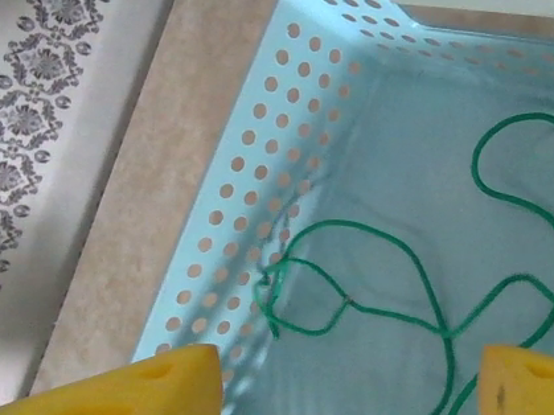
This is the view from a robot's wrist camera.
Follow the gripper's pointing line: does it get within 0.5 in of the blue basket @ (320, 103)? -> no
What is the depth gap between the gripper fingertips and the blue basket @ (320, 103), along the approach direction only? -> 0.210 m
